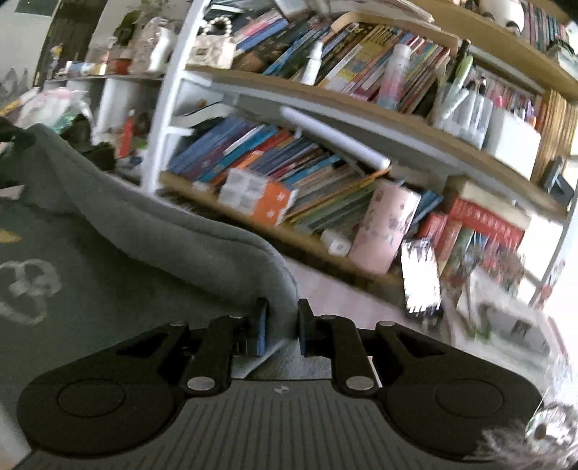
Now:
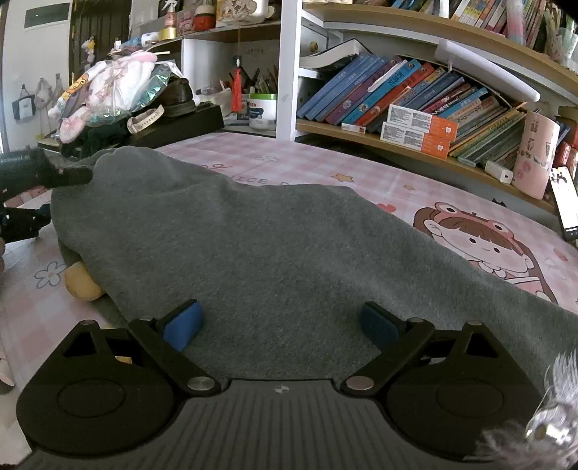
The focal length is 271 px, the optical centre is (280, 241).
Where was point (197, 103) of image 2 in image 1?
[96, 143]
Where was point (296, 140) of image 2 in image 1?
[156, 192]
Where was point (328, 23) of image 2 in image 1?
[215, 83]
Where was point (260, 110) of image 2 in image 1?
[141, 159]
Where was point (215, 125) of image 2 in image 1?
[105, 167]
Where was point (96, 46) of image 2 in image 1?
[62, 53]
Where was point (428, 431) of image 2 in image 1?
on the gripper
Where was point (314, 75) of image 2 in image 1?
[188, 132]
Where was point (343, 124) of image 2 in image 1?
[196, 182]
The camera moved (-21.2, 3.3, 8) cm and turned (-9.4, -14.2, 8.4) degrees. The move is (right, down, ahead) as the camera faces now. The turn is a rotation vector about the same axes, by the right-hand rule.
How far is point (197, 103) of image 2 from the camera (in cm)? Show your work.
Same point in image 1: (96, 143)
Lens distortion: too large to triangulate
Depth ≈ 61.9 cm
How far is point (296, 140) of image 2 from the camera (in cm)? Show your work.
Same point in image 1: (156, 192)
Lens distortion: too large to triangulate
Depth ≈ 58.6 cm
